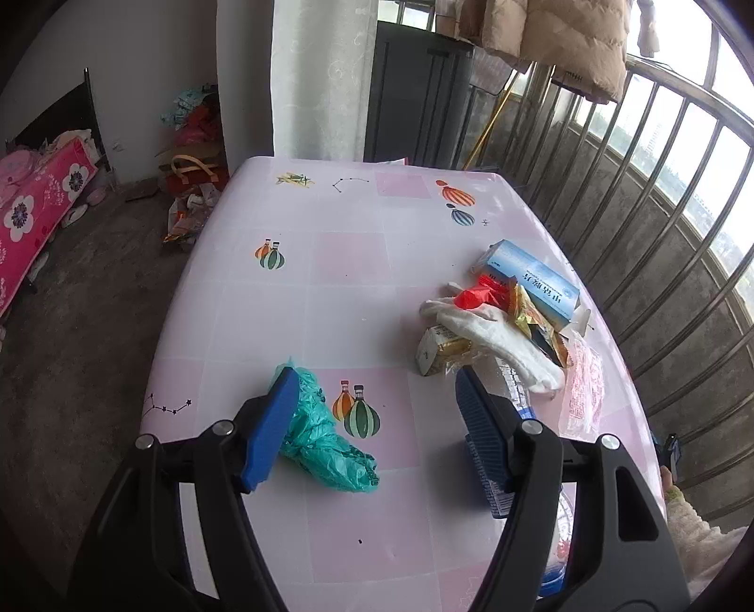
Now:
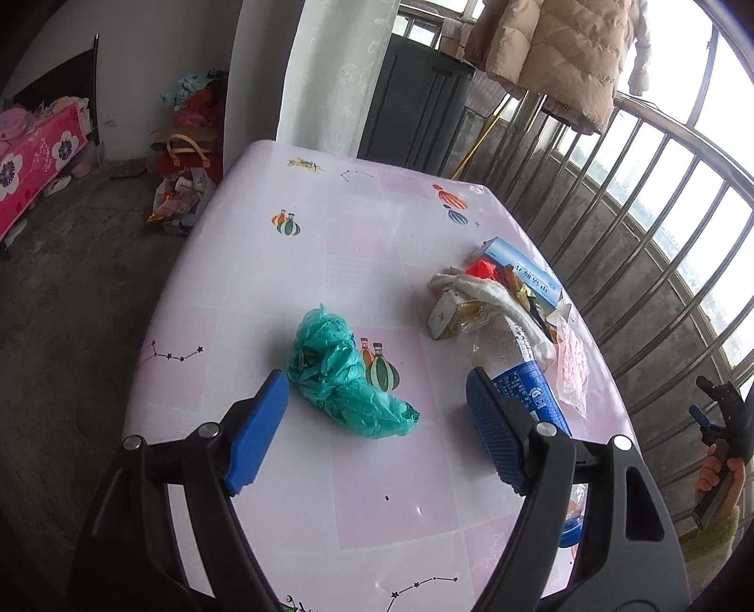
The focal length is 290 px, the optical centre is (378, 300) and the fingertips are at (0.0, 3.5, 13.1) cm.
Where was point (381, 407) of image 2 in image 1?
[337, 473]
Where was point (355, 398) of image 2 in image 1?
[313, 461]
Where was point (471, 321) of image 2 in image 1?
[458, 359]
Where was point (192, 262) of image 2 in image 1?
[181, 311]
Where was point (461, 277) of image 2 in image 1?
[446, 310]
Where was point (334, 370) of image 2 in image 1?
[296, 433]
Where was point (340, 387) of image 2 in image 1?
[303, 448]
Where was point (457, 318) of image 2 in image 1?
[442, 358]
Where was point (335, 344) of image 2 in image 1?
[297, 407]
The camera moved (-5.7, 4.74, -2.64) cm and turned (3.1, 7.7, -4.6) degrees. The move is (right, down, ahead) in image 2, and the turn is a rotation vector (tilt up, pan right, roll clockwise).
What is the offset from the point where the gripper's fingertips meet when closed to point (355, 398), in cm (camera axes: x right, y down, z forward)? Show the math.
Same point in image 1: (313, 461)
Lens distortion: too large to triangulate
Depth ≈ 17.9 cm
Right of the camera ≈ -1.5 cm
Down from the camera ≈ 6.3 cm
Offset = (right, down, depth) - fingertips = (-1.5, 6.3, 17.9) - (0.0, 3.5, 13.1) = (-1.5, 2.8, 4.8) cm
Is that point where the fingertips would close? no
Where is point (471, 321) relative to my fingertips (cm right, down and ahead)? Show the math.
Same point in image 1: (458, 359)
Lens distortion: small
Without the rotation = (458, 359) rotated by (-3.1, -7.7, 4.6) degrees = (413, 378)
Parallax in x = 413 - 471 = -58 px
Pixels from centre = 413 - 378 = 35 px
Depth = (focal length × move right - pixels from centre × move ahead) / parallax = (290 × (-5.7) - 35 × (-2.64)) / (-58) = (-1653 - (-92.4)) / (-58) = -1560.6 / (-58) = 26.9 cm
Right of the camera ≈ 8.9 cm
Down from the camera ≈ 2.1 cm
Offset = (right, down, depth) - fingertips = (8.9, 2.1, 26.9) - (0.0, 3.5, 13.1) = (8.9, -1.4, 13.8) cm
Is that point where the fingertips would close? no
